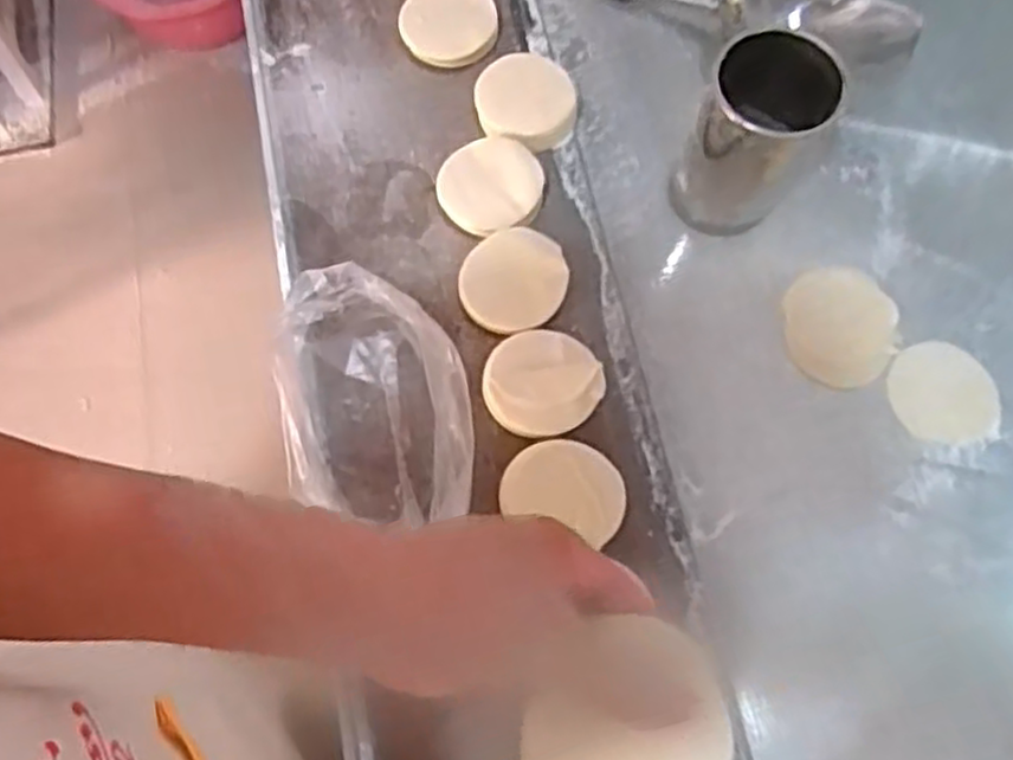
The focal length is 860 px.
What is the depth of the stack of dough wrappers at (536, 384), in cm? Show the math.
Opposite edges: (482, 384), (606, 384)
True size ≈ 9.8 cm
Apparent size = 606 - 482 = 124 px
Depth = focal length × true size / apparent size = 860 × 9.8 / 124 = 68.0 cm
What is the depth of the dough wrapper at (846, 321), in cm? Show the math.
Opposite edges: (839, 266), (839, 391)
True size ≈ 10.2 cm
Apparent size = 391 - 266 = 125 px
Depth = focal length × true size / apparent size = 860 × 10.2 / 125 = 70.2 cm
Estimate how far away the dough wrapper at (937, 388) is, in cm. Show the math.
Opposite edges: (887, 395), (999, 395)
True size ≈ 9.0 cm
Apparent size = 999 - 887 = 112 px
Depth = focal length × true size / apparent size = 860 × 9.0 / 112 = 69.1 cm
